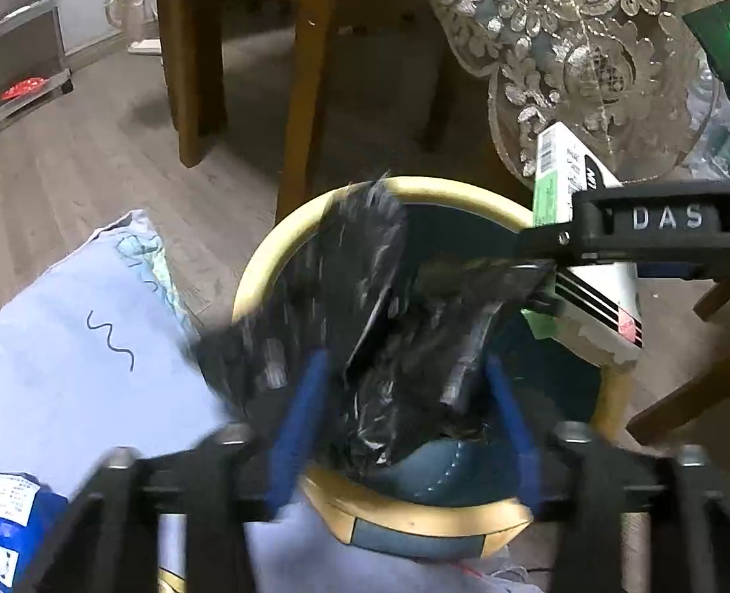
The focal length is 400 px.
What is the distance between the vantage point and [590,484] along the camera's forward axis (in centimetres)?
6.0

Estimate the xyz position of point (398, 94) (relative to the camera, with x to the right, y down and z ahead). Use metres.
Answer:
(0.079, -0.525, 0.946)

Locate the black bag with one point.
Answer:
(383, 349)

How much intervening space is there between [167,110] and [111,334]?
32.10 inches

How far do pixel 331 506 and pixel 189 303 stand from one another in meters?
0.44

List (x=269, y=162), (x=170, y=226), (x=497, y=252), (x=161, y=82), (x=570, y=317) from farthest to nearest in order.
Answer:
(x=161, y=82) → (x=269, y=162) → (x=170, y=226) → (x=497, y=252) → (x=570, y=317)

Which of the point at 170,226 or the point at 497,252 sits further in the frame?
the point at 170,226

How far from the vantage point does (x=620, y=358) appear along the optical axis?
0.529ft

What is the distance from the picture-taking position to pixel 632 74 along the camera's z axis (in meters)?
0.20

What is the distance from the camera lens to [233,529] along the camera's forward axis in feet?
0.19

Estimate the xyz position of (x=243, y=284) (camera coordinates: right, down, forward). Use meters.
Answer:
(-0.075, -0.007, 0.240)

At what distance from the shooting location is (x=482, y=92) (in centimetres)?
69.3

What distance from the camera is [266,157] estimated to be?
2.423ft

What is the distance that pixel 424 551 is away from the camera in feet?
0.56

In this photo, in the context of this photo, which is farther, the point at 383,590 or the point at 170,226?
the point at 170,226

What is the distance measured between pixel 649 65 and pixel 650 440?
1.649 ft

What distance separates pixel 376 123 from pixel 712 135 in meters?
1.05

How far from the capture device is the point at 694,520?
4.5 cm

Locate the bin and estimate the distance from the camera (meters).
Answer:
(390, 512), 0.173 meters
